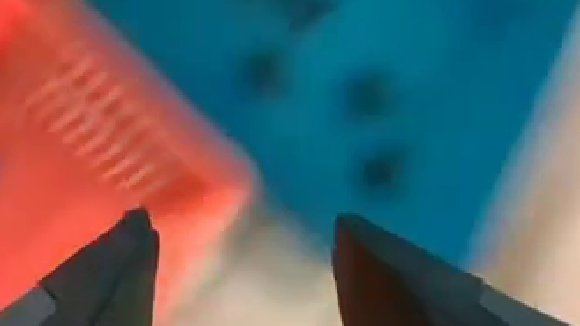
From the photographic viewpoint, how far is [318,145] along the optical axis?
0.857 feet

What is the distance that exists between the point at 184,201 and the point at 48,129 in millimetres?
60

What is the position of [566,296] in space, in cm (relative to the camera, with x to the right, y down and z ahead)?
(14.0, 6.9, 32.1)

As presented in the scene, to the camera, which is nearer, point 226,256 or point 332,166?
point 226,256

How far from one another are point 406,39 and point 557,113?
10.8cm

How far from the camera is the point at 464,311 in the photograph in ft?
0.232

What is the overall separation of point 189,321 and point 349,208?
0.089m

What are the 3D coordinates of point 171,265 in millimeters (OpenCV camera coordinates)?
(-36, 30, 168)

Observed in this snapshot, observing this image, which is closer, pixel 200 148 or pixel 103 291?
pixel 103 291

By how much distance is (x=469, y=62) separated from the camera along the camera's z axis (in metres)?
0.311

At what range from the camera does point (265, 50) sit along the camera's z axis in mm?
258

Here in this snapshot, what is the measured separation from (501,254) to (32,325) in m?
0.280

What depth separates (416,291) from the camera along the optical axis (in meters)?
0.076

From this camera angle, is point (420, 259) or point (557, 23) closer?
point (420, 259)

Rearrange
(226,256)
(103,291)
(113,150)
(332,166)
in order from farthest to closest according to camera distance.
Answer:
(332,166)
(226,256)
(113,150)
(103,291)

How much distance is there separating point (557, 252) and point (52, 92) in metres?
0.268

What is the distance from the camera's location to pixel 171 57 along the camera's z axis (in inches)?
9.19

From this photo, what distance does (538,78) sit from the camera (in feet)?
0.912

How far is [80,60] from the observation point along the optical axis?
0.186m

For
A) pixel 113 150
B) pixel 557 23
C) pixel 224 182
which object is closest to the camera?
pixel 224 182

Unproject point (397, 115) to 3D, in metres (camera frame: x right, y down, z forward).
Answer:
(0.050, -0.023, 0.287)

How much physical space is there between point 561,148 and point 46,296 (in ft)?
1.081

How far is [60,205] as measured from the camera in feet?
0.655
